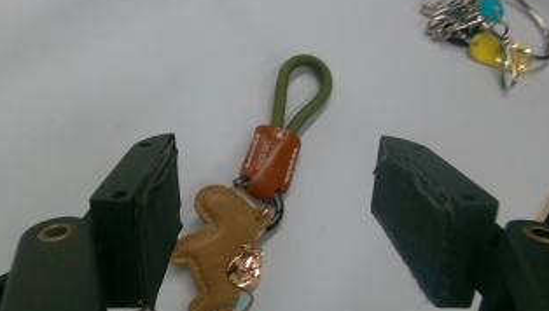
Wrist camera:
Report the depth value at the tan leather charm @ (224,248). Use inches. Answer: Approximately 6.3 in.
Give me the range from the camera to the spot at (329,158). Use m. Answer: I'd estimate 0.211 m.
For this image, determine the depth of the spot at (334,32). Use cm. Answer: Depth: 26.7 cm.
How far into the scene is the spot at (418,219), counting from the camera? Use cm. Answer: Somewhere near 8.9 cm.
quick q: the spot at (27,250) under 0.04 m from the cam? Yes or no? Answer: no
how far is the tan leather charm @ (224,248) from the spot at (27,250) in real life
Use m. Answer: About 0.101 m.
